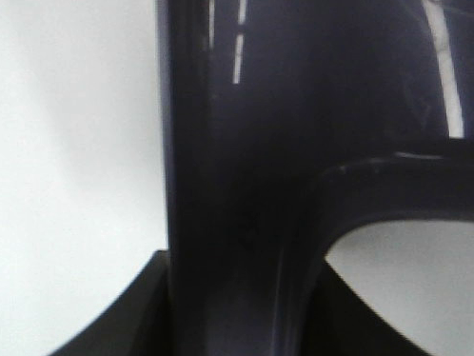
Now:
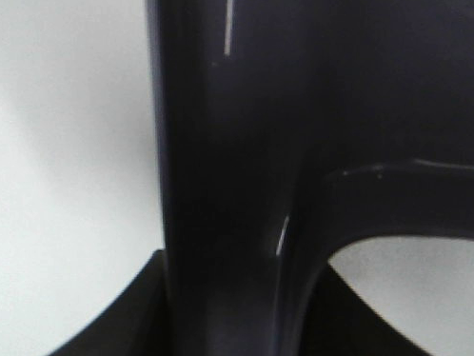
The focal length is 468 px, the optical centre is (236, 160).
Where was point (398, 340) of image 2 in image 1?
on the gripper
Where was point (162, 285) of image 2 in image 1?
on the gripper
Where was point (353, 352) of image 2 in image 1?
on the gripper
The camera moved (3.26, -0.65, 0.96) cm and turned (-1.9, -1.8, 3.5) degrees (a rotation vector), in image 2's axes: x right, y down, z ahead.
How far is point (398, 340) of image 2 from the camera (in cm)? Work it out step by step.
Same point in image 1: it moves with the camera, so can't triangulate
Estimated depth ≈ 7.9 cm
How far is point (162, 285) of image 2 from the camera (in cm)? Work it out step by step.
Same point in image 1: it moves with the camera, so can't triangulate
Estimated depth ≈ 9.7 cm
